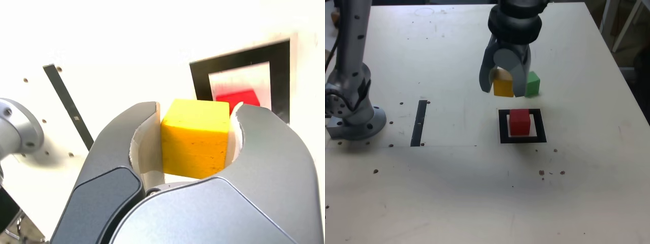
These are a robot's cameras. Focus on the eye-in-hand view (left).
Kindly provide the distance between the red cube @ <234, 98> and the spot at <212, 31>. (in metres)
0.076
camera to the red cube @ <234, 98> distance pls
(in metres)
0.224
Estimate the distance between the camera and the spot at <267, 50>. (in metres)
0.195
Estimate the distance between the camera and the spot at <120, 71>. (in metres)
0.242
When you look at this picture and think about how far things are from the camera, which would you say is nearer, the spot at <194, 10> or the spot at <17, 225>?
spot at <194, 10>
If you measured from the camera, would the spot at <212, 31> or the spot at <187, 198> be closer?
spot at <187, 198>
What's the camera's distance to the spot at <314, 105>? (in metres)
0.210
